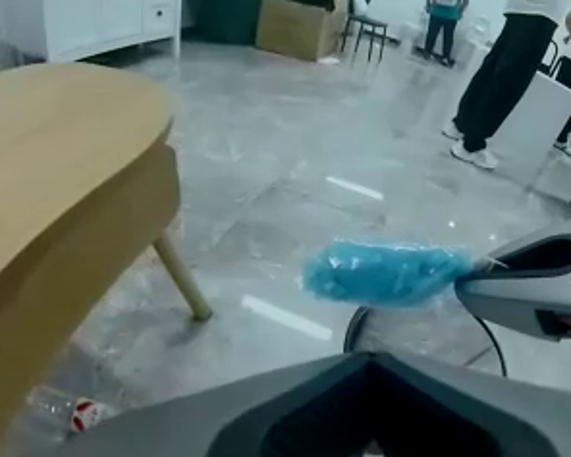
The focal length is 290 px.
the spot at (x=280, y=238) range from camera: 827 mm
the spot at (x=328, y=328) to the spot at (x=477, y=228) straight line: 717 mm
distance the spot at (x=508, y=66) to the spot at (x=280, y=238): 1255 mm
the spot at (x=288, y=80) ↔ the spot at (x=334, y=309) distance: 1649 mm
